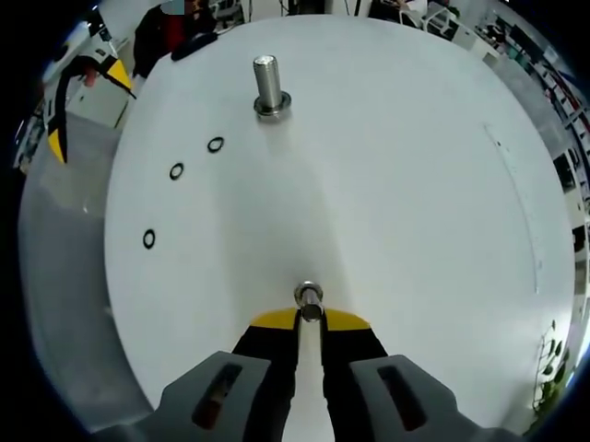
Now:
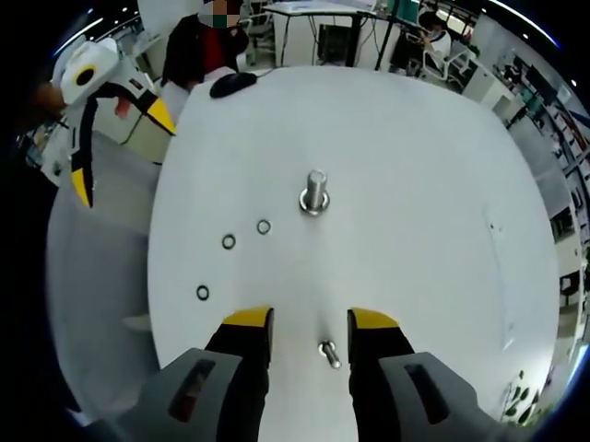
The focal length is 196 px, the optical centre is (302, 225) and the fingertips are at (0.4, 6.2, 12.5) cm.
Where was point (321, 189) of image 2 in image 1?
[273, 74]
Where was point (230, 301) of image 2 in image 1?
[178, 245]
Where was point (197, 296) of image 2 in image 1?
[144, 245]
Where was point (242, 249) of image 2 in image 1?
[192, 174]
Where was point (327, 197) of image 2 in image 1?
[289, 98]
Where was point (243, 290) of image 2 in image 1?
[192, 227]
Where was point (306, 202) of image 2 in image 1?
[261, 103]
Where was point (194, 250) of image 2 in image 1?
[142, 192]
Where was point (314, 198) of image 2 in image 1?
[269, 91]
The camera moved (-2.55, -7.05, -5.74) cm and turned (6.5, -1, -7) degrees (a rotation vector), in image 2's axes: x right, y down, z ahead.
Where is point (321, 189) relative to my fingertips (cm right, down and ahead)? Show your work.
Match in image 1: (273, 74)
Lens distortion: too large to triangulate
Depth ≈ 19.3 cm
Right of the camera = (x − centre x) × depth / focal length = (321 − 302) × 19.3 / 196 = 1.9 cm
Down from the camera = (y − centre y) × depth / focal length = (189 − 225) × 19.3 / 196 = -3.5 cm
Offset = (right, down, depth) − fingertips = (1.9, -3.5, 19.3) − (0.4, 6.2, 12.5) = (1.5, -9.7, 6.8) cm
Would the fingertips close on that exact spot? no
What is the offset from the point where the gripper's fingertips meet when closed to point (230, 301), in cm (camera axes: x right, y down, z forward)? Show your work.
Match in image 1: (178, 245)
Lens distortion: too large to triangulate
Depth ≈ 20.3 cm
Right of the camera ≈ -8.3 cm
Down from the camera ≈ 8.8 cm
Offset = (right, down, depth) − fingertips = (-8.3, 8.8, 20.3) − (0.4, 6.2, 12.5) = (-8.7, 2.6, 7.8) cm
Would the fingertips close on that exact spot? no
